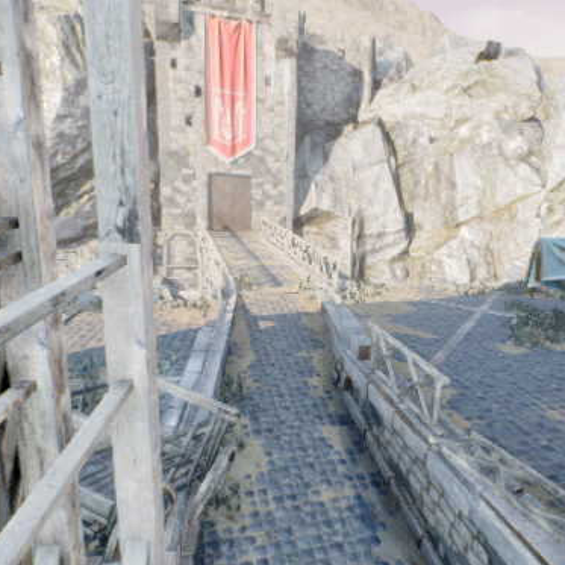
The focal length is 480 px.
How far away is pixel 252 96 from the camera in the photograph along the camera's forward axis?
3371cm

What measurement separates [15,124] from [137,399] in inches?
71.8

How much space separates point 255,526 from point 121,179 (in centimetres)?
737

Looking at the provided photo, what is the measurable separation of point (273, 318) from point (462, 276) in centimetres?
1802

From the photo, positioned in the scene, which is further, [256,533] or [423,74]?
[423,74]

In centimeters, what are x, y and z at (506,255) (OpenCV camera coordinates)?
(1396, -170, 2850)

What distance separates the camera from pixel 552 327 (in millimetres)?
14047

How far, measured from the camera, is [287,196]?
117 feet

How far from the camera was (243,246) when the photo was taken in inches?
1139

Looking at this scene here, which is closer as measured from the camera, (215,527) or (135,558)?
(135,558)

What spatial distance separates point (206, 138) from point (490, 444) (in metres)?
30.0

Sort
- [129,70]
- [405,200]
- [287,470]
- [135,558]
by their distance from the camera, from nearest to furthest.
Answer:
[129,70], [135,558], [287,470], [405,200]

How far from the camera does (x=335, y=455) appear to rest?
10271mm

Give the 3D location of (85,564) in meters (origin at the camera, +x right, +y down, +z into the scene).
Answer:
(-1.52, 2.23, 4.00)

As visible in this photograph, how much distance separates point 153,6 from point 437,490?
32.5 meters

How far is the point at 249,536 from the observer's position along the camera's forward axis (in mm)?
8368

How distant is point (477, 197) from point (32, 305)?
3235 centimetres

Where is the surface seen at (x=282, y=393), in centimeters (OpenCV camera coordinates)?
(7, 282, 1233)

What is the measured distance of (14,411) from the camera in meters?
3.44

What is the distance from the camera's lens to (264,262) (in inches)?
939

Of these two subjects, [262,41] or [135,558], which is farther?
[262,41]

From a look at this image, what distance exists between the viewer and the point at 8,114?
10.00 ft

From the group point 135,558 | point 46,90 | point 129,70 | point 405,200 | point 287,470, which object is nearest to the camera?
point 129,70
